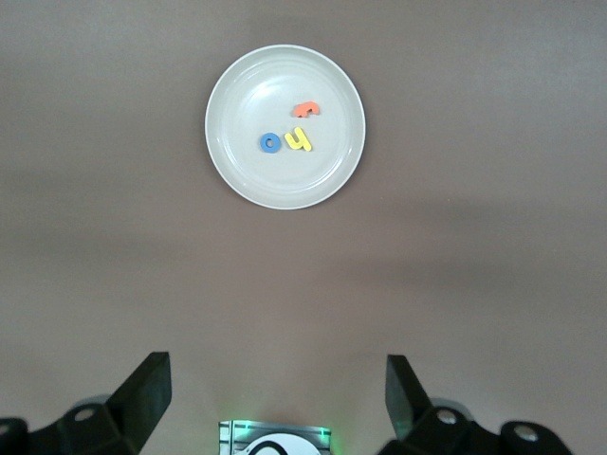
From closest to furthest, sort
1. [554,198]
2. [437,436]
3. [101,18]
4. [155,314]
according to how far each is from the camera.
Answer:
1. [437,436]
2. [101,18]
3. [554,198]
4. [155,314]

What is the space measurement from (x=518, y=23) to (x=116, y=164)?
538 mm

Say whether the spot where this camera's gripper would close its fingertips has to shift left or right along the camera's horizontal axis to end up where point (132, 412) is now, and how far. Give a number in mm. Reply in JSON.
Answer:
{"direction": "left", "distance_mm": 45}

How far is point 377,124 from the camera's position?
473 millimetres

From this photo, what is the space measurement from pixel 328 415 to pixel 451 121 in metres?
0.50

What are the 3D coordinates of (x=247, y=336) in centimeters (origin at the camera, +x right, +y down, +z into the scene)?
(-9.2, 16.9, 57.4)

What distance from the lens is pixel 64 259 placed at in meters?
0.54

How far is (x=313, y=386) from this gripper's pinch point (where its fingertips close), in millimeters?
481

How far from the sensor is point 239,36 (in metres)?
0.44

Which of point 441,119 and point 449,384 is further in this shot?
point 449,384

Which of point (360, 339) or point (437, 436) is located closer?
point (437, 436)

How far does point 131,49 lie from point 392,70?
12.72 inches

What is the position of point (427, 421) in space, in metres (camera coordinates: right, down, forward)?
(0.034, 0.055, 0.103)

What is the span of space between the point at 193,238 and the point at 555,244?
51.6cm

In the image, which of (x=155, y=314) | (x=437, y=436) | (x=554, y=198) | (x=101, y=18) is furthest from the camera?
(x=155, y=314)

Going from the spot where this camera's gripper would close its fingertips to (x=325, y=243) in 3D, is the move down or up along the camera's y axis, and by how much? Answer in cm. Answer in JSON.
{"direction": "up", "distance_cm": 4.0}

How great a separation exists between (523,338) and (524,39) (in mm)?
427

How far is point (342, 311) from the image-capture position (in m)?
0.56

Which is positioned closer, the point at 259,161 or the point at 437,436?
the point at 437,436

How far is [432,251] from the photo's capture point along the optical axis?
0.53 metres

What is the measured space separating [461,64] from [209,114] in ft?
1.04

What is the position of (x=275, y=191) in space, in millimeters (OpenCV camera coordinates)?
(-41, -51, 493)

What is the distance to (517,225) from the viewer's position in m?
0.51

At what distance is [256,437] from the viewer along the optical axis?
24.94 inches

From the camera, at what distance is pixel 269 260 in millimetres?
533

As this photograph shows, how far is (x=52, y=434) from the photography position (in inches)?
3.99

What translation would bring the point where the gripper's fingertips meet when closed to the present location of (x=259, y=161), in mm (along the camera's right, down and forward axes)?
(-50, -148, 319)
